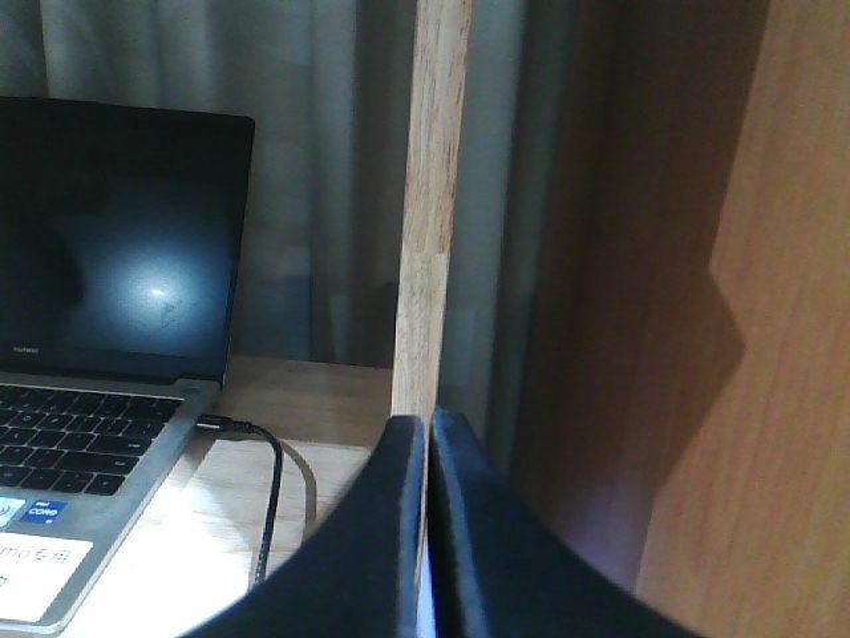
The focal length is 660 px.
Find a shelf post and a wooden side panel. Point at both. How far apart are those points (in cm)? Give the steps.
Shelf post: at (432, 200), depth ≈ 23.2 cm
Wooden side panel: at (782, 332), depth ≈ 30.7 cm
Gap across the image ≈ 17.1 cm
Depth gap = 30.7 - 23.2 = 7.5 cm
Distance = √(gap across the image² + depth gap²) = √(17.1² + 7.5²) = 18.7 cm
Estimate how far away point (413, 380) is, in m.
0.260
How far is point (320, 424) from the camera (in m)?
0.527
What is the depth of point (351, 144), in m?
0.654
